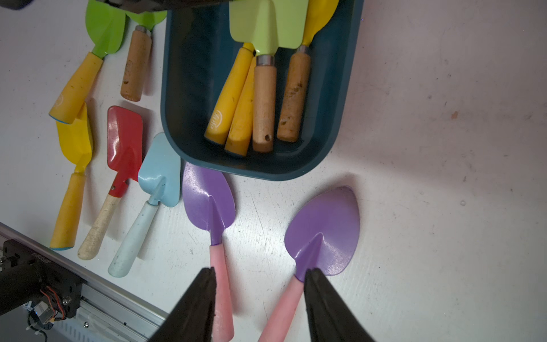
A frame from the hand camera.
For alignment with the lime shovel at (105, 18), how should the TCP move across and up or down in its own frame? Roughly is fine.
Left 23cm; up 15cm
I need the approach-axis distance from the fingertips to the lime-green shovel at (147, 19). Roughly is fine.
Approximately 25cm
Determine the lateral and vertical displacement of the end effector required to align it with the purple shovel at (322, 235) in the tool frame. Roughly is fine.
Right 6cm; down 7cm
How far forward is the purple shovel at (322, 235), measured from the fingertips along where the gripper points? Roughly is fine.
Approximately 10cm
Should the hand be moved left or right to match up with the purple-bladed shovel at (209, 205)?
Left
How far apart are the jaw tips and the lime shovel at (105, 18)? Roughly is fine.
Approximately 38cm
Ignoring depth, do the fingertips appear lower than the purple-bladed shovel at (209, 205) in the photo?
Yes
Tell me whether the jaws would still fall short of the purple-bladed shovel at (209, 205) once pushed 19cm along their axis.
No
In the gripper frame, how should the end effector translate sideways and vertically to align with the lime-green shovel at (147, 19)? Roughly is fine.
Left 16cm; up 14cm
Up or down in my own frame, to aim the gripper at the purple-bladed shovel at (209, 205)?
Down
